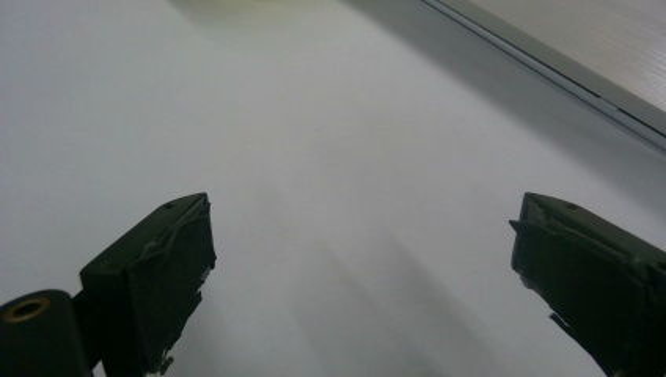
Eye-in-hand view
Depth reading at pixel (618, 203)?
1: 10.5 centimetres 2: 15.2 centimetres 3: 7.2 centimetres 4: 5.0 centimetres
Answer: 2
Pixel (486, 206) is how far from the camera?
1: 8.5 centimetres 2: 4.8 centimetres 3: 2.7 centimetres 4: 14.9 centimetres
Answer: 4
Looking at this photo, what's the depth of pixel (118, 186)?
1: 15.2 centimetres 2: 32.9 centimetres
Answer: 1
What's the range from the camera to pixel (641, 43)?
1: 18.7 centimetres 2: 8.6 centimetres
Answer: 1
Estimate how far from the lens pixel (655, 156) is.
1: 11.6 centimetres 2: 16.5 centimetres
Answer: 2
From the camera, how far is pixel (217, 29)?
1: 20.9 centimetres 2: 14.3 centimetres 3: 6.6 centimetres 4: 9.7 centimetres
Answer: 1
Tell me how far into the scene pixel (330, 131) sits, measured from the camera.
1: 8.1 centimetres 2: 16.9 centimetres
Answer: 2
Give the 3D distance separating pixel (486, 206) and pixel (217, 29).
1: 18.5 centimetres 2: 8.7 centimetres
Answer: 1
